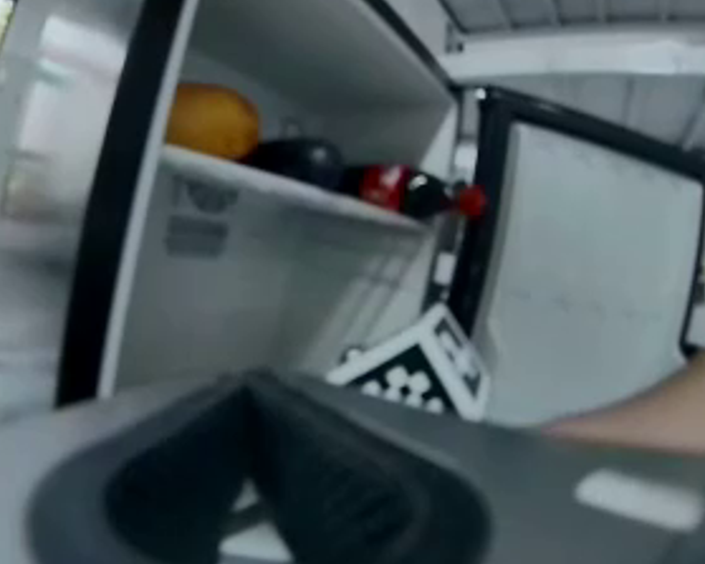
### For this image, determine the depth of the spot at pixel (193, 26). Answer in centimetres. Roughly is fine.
29 centimetres

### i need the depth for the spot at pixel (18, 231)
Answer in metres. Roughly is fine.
0.22 metres

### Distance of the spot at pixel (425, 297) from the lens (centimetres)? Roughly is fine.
48 centimetres

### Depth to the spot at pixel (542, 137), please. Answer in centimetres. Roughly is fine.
45 centimetres

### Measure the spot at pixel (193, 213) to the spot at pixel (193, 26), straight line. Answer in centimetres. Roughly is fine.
21 centimetres

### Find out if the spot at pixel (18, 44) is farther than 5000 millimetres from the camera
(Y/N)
N

